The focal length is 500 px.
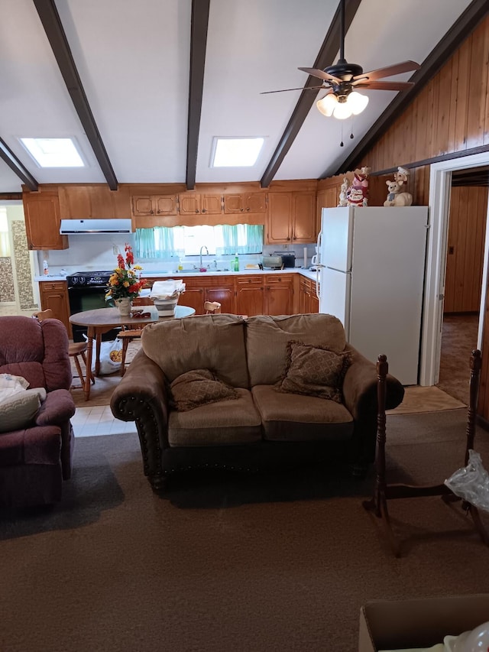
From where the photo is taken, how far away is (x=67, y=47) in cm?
404

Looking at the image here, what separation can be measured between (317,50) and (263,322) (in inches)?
98.5

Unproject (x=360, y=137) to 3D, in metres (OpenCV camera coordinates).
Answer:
(1.37, -2.24, 5.89)

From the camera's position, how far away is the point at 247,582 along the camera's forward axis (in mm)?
2262

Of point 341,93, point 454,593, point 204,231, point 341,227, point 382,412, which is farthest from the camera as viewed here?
point 204,231

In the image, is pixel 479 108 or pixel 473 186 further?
pixel 473 186

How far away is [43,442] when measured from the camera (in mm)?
2652

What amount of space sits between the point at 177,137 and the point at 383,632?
545 centimetres

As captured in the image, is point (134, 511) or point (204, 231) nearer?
point (134, 511)

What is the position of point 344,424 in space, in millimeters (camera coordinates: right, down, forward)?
(583, 576, 2908)

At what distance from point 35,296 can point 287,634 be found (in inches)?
277

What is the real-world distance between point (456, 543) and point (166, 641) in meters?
1.49

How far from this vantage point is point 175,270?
7.71 meters

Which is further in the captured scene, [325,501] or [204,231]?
[204,231]

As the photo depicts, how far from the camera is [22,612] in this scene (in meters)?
2.11

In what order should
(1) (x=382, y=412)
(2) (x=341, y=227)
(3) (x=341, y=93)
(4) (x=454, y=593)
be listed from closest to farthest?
(4) (x=454, y=593) → (1) (x=382, y=412) → (3) (x=341, y=93) → (2) (x=341, y=227)

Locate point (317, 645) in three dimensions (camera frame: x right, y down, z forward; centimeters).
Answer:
(28, 123, 192)

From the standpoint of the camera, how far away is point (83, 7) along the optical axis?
3684 mm

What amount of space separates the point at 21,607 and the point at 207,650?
2.78 ft

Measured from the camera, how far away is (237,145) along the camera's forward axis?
641cm

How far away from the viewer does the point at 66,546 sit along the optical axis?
2.53m

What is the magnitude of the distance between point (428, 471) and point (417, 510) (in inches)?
18.4

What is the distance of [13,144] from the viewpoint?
5.80 m
